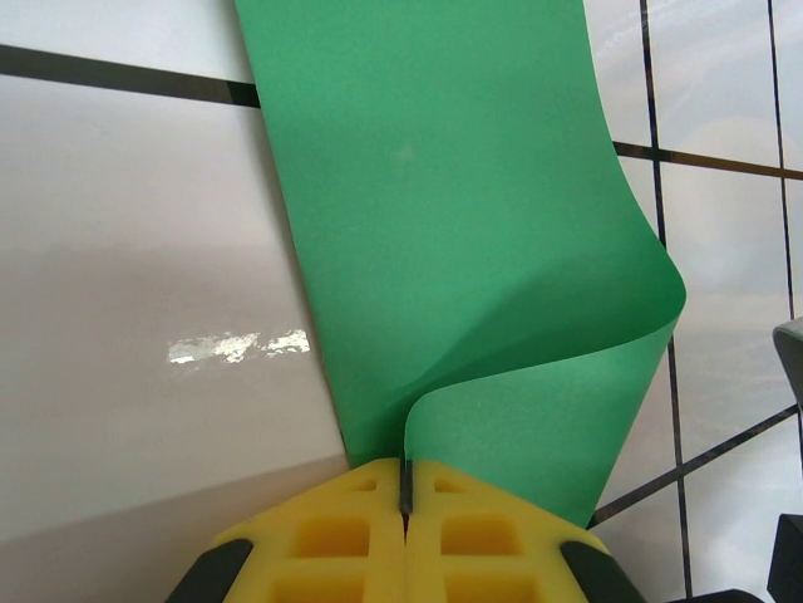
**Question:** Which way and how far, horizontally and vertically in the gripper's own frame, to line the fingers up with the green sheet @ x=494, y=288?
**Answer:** Right: 2.0 cm and up: 2.6 cm

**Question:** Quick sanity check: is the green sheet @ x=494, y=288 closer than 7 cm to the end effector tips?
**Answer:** Yes

